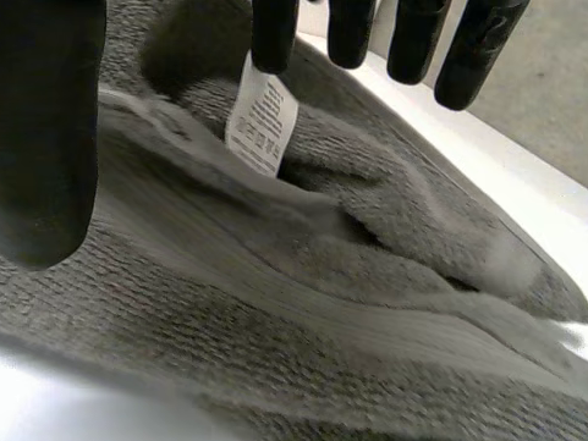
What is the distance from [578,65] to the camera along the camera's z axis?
0.69 m

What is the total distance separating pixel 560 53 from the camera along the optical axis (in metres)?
0.70

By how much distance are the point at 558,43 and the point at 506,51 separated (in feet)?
0.25

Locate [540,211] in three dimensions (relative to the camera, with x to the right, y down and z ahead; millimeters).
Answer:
(261, -9, 523)

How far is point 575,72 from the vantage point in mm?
688

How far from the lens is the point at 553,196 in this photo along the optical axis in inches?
23.21

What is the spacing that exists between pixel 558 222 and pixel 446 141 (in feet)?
0.55

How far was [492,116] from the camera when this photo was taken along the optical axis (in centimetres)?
78.6

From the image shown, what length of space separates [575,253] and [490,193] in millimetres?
96

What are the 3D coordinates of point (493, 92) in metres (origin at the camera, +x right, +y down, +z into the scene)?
(0.318, -0.206, 0.783)

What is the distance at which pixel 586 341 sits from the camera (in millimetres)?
336

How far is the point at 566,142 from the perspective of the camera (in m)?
0.70

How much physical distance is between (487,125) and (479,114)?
1.19 inches

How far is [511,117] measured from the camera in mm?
762
